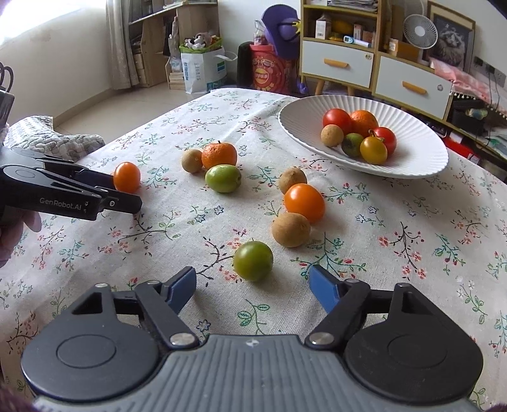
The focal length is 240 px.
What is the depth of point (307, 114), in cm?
28.7
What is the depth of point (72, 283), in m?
0.155
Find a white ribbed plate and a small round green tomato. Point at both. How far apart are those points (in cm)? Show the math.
White ribbed plate: pixel (420, 155), depth ~ 21.6 cm
Small round green tomato: pixel (252, 262), depth ~ 14.9 cm
Difference in the image plane ~ 21.9 cm
Depth difference = 21.6 - 14.9 = 6.7 cm
Total distance = sqrt(difference in the image plane**2 + depth difference**2) = sqrt(21.9**2 + 6.7**2) = 22.9 cm
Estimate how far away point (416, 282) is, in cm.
14.7
